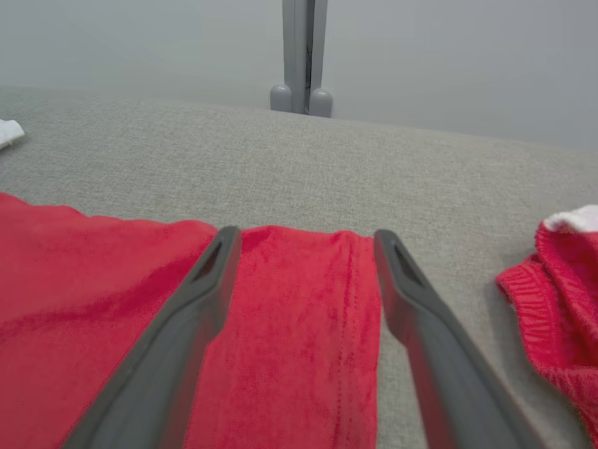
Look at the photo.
How much larger is the depth of pixel (239,11) than that of pixel (517,298) (mm)? Roughly is fine. Digits only.
354
Next: pixel (336,388) or the hem near (297,241), which is closer to the camera?
pixel (336,388)
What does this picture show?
A gripper's two dark fingers are held over red fabric on a grey surface, with more red and white cloth at the right and a pale wall or panel behind.
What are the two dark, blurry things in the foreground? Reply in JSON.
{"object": "gripper fingers"}
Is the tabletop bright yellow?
No, it's grey.
